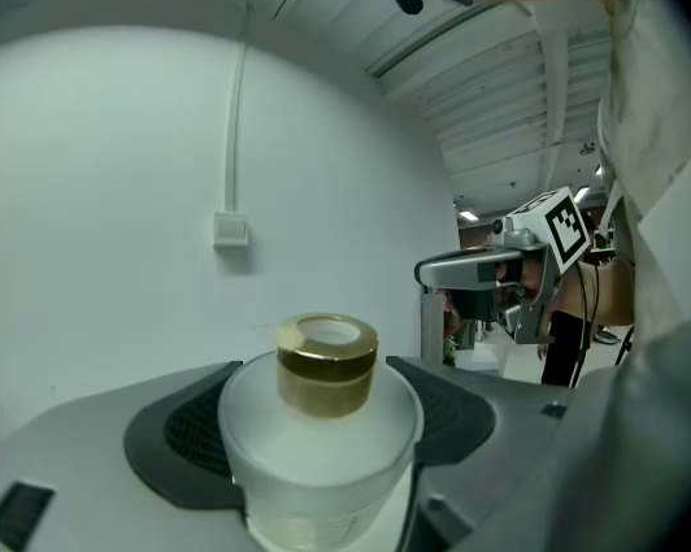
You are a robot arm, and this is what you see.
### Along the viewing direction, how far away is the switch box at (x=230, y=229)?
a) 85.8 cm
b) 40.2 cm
b) 40.2 cm

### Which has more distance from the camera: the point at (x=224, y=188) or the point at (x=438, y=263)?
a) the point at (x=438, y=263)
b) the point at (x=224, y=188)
b) the point at (x=224, y=188)

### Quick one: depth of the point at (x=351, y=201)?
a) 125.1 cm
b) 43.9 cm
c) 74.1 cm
c) 74.1 cm

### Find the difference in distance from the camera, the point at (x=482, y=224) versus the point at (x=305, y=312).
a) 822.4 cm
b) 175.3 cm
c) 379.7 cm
c) 379.7 cm

